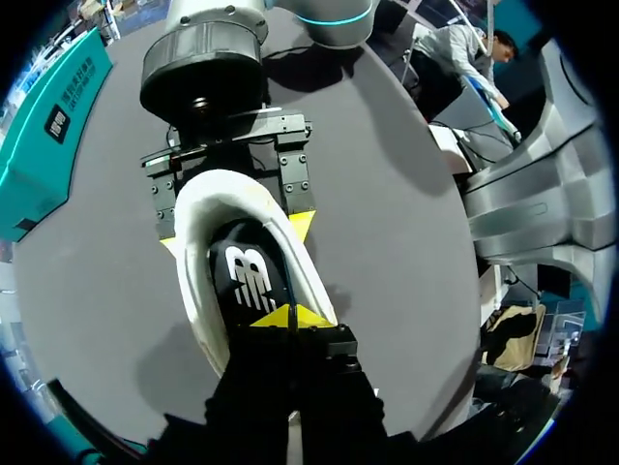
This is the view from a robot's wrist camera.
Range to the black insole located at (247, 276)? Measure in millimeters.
It's 145 millimeters away.
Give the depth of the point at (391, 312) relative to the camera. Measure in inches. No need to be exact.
Approximately 8 inches.
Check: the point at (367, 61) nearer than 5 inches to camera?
no
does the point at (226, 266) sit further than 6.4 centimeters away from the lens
yes
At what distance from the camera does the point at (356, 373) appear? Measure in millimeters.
It's about 64 millimeters away.
